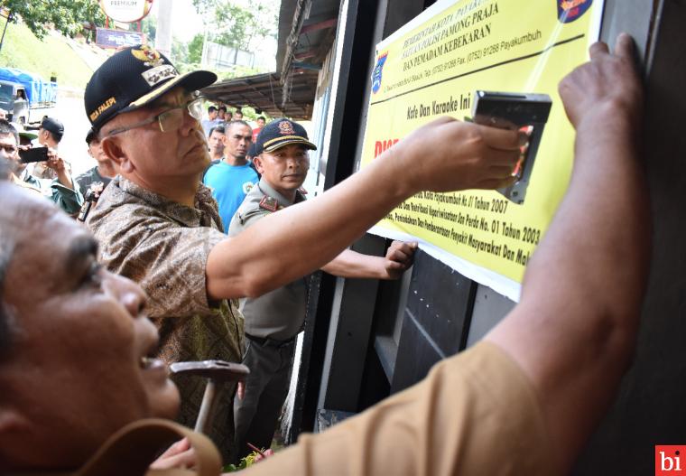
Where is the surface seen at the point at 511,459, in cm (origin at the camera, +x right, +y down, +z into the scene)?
(20, 27, 66)

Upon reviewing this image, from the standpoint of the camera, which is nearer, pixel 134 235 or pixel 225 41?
pixel 134 235

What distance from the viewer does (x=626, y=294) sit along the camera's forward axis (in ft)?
2.34

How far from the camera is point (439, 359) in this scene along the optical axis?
176 centimetres

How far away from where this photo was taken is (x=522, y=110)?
1.05 meters

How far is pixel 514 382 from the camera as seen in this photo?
2.22ft

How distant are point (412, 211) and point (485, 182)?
79 centimetres

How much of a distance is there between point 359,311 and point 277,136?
1.72 metres

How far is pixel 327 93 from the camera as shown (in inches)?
344

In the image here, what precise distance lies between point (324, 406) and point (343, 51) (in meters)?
2.00

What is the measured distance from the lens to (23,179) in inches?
198

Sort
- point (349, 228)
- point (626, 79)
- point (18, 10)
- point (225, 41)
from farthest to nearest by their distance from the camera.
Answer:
point (225, 41), point (18, 10), point (349, 228), point (626, 79)

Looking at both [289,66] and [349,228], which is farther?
[289,66]

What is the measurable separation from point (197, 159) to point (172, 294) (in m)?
0.53

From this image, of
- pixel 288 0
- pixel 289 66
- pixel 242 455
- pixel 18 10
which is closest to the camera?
pixel 242 455

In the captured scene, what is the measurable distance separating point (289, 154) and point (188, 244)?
2441 mm

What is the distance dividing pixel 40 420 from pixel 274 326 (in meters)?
2.82

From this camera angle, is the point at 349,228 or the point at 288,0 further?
the point at 288,0

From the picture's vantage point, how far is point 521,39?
1261 mm

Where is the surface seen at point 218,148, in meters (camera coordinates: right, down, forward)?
(-1.88, -1.35, 8.15)

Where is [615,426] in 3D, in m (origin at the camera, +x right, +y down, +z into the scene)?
(0.51, 0.35, 1.01)

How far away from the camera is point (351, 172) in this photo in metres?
3.11

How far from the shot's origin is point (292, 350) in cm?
390
